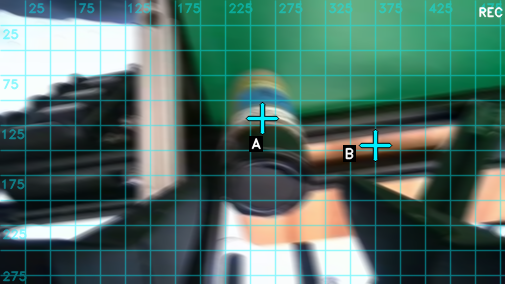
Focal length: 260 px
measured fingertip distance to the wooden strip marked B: 16.1 cm
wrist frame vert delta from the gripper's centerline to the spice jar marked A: 1.8 cm up
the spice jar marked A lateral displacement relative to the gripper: 0.5 cm left
